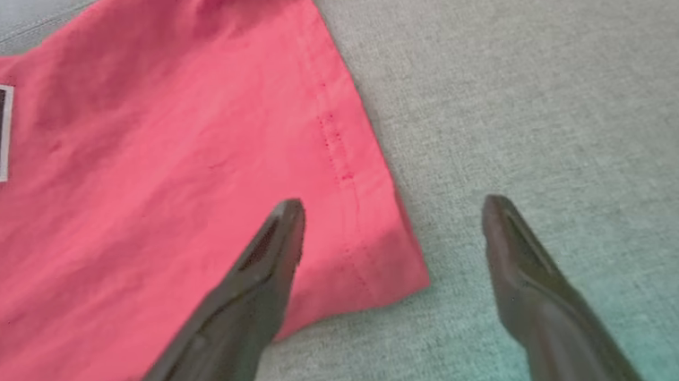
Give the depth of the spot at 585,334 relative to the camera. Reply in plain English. The spot at 585,334 sits about 0.068 m away.
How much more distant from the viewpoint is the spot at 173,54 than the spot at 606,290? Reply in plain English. The spot at 173,54 is 0.111 m farther back.
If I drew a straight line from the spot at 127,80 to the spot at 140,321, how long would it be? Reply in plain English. 0.118 m or so.
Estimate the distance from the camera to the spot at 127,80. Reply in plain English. I'd say 0.211 m.
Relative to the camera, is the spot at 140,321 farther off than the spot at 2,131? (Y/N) N
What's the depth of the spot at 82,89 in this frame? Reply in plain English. It's about 0.202 m away.
